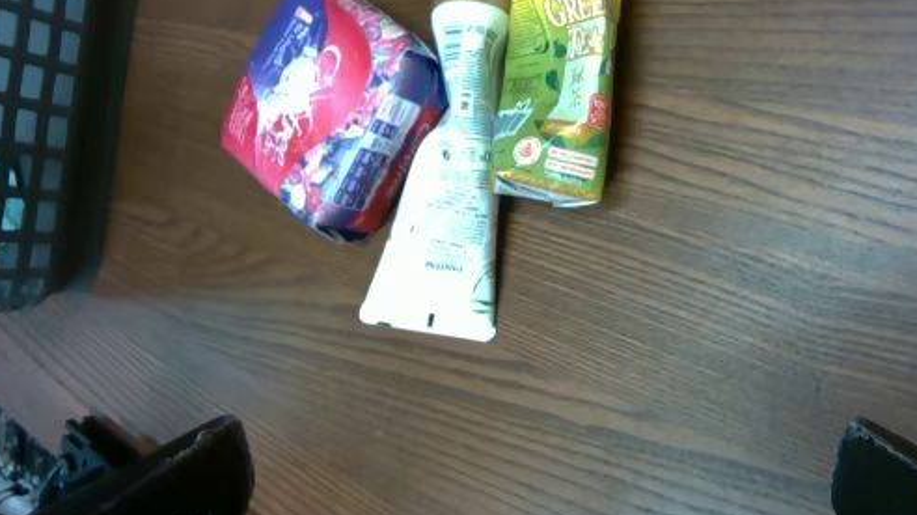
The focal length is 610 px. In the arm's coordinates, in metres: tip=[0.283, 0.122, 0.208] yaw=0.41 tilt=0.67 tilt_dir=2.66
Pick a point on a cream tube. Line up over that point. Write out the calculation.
Cream tube: pixel (429, 295)
Spot straight below the gripper: (743, 334)
Offset right in the picture: about -0.165 m
Offset up in the picture: about 0.016 m
Picture right, in the arm's axes = (cos(yaw), sin(yaw)) = (cos(0.41), sin(0.41)) = (0.917, 0.399)
Picture up, in the arm's axes = (-sin(yaw), cos(yaw)) = (-0.399, 0.917)
Move = offset right * picture right + offset up * picture up = -0.165 * (0.917, 0.399) + 0.016 * (-0.399, 0.917) = (-0.158, -0.051) m
New position = tip + move = (0.283, 0.122) + (-0.158, -0.051) = (0.125, 0.071) m
Length of the move = sqrt((-0.158)^2 + (-0.051)^2) = 0.166 m
Lined up before moving (within 0.02 m)? 0.166 >= 0.02, so no
